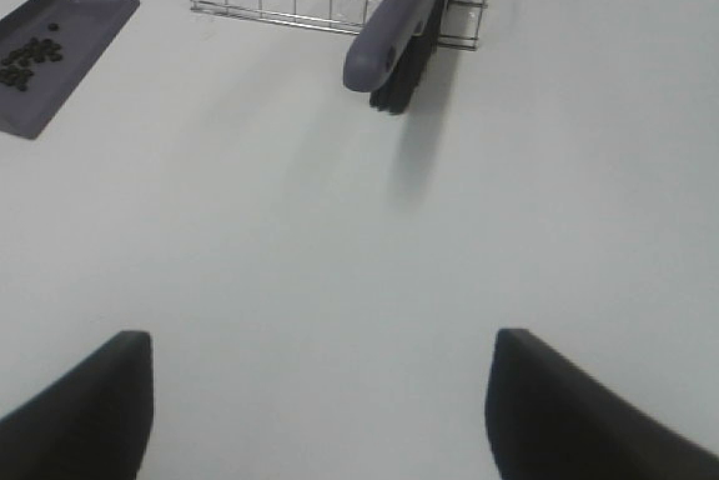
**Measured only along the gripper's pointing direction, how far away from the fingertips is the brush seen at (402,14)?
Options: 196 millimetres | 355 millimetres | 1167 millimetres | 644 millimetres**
355 millimetres

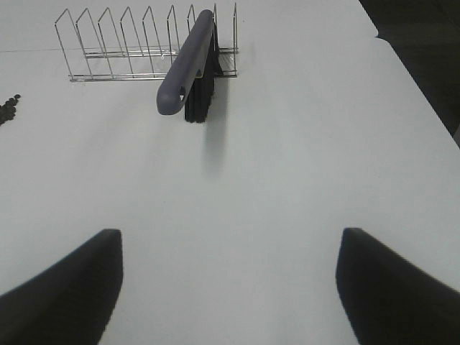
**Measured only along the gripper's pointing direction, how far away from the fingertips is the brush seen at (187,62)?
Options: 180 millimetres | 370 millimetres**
370 millimetres

